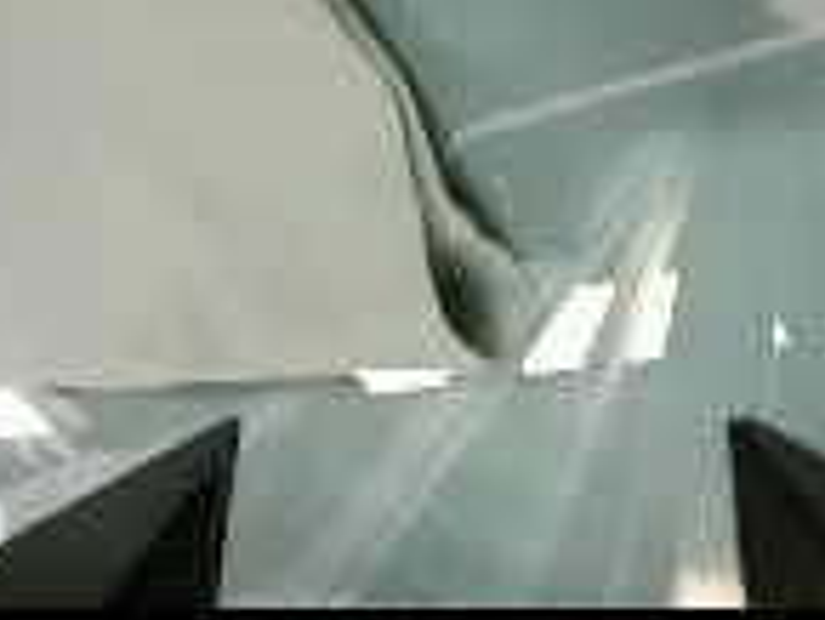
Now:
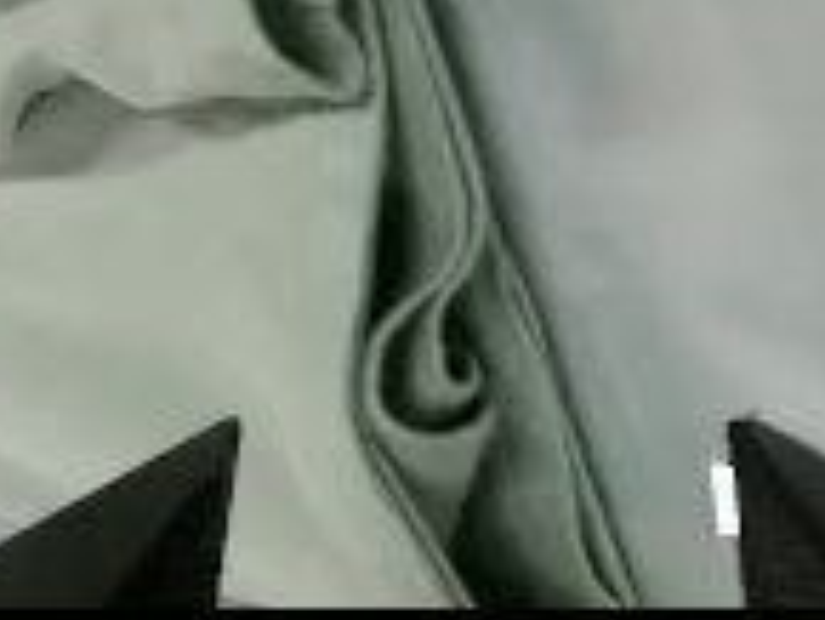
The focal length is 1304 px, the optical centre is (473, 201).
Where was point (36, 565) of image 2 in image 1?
on the gripper
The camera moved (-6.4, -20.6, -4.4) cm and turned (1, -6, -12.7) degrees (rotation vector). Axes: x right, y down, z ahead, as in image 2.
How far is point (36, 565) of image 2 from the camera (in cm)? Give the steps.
Same point in image 1: it moves with the camera, so can't triangulate
Depth ≈ 14.0 cm
